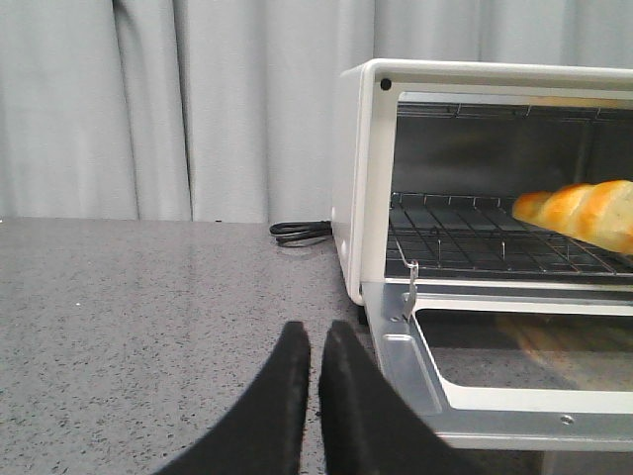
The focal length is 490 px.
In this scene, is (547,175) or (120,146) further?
(120,146)

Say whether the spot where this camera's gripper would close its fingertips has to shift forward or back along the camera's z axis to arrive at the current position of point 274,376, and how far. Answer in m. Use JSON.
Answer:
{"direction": "back", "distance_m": 0.032}

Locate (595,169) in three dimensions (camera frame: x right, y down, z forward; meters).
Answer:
(0.314, -0.054, 0.555)

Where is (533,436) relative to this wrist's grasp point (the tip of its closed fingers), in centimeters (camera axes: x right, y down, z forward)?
(9.8, 6.6, 10.6)

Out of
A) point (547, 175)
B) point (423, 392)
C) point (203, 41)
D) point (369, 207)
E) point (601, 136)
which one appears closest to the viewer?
point (423, 392)

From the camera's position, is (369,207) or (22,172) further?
(22,172)

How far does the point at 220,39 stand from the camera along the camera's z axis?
0.626 m

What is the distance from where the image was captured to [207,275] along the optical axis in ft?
1.601

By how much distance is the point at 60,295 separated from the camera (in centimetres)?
43.4

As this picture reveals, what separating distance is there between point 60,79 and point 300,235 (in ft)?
1.212

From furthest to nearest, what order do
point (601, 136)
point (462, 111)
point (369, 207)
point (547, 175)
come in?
point (547, 175) > point (601, 136) > point (462, 111) > point (369, 207)

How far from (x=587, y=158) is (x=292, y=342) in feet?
1.856

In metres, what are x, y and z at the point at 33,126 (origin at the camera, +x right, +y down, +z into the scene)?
(-0.376, -0.121, 0.652)

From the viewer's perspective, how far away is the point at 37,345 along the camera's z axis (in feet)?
1.149

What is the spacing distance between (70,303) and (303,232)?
278 mm

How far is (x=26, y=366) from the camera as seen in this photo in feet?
1.066

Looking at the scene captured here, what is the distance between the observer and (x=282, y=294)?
449mm

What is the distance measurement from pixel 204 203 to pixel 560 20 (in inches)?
20.70

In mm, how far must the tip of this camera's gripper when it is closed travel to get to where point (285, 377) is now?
33

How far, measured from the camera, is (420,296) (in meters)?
0.362

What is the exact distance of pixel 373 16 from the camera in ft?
2.096

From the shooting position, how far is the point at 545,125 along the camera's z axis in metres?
0.541

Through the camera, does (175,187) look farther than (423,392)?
Yes

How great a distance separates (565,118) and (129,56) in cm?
52.0

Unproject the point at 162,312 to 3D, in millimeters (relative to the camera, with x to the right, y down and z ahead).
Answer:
(-128, 78, 405)

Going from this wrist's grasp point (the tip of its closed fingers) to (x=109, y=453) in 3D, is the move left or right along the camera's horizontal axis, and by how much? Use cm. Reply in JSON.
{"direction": "left", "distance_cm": 10.6}

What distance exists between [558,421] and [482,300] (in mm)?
134
